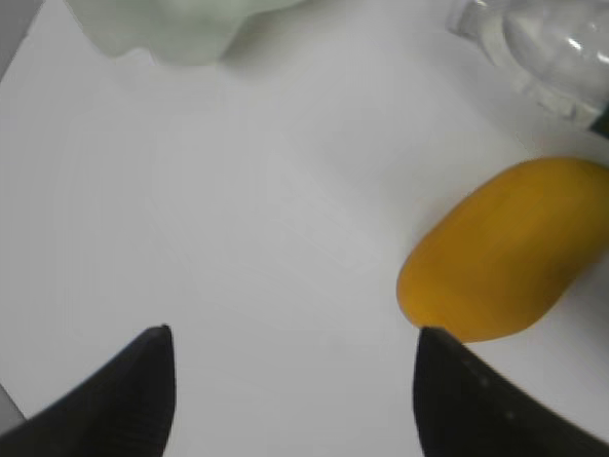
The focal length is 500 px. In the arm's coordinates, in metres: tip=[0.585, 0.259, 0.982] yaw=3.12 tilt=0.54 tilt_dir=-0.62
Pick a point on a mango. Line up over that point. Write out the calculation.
Mango: at (489, 271)
Going straight down, the gripper lands at: (425, 271)
Gap right in the picture ≈ 0.031 m
Gap up in the picture ≈ 0.003 m
Picture right, in the arm's axes = (cos(yaw), sin(yaw)) = (cos(3.12), sin(3.12)) = (-1.000, 0.022)
Picture up, in the arm's axes = (-sin(yaw), cos(yaw)) = (-0.022, -1.000)
Move = gap right * picture right + gap up * picture up = 0.031 * (-1.000, 0.022) + 0.003 * (-0.022, -1.000) = (-0.031, -0.002) m
Target = tip + move = (0.585, 0.259) + (-0.031, -0.002) = (0.554, 0.257) m
Distance to move = sqrt((-0.031)^2 + (-0.002)^2) = 0.031 m
Lined up before the move (within 0.02 m)? 0.031 >= 0.02, so no
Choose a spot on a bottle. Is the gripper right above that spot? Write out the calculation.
Bottle: at (548, 43)
Going straight down, the gripper lands at: (425, 271)
Gap right in the picture ≈ 0.052 m
Gap up in the picture ≈ 0.116 m
Picture right, in the arm's axes = (cos(yaw), sin(yaw)) = (cos(3.12), sin(3.12)) = (-1.000, 0.022)
Picture up, in the arm's axes = (-sin(yaw), cos(yaw)) = (-0.022, -1.000)
Move = gap right * picture right + gap up * picture up = 0.052 * (-1.000, 0.022) + 0.116 * (-0.022, -1.000) = (-0.055, -0.115) m
Target = tip + move = (0.585, 0.259) + (-0.055, -0.115) = (0.530, 0.144) m
Distance to move = sqrt((-0.055)^2 + (-0.115)^2) = 0.127 m
Lined up (within 0.02 m)? 0.127 >= 0.02, so no
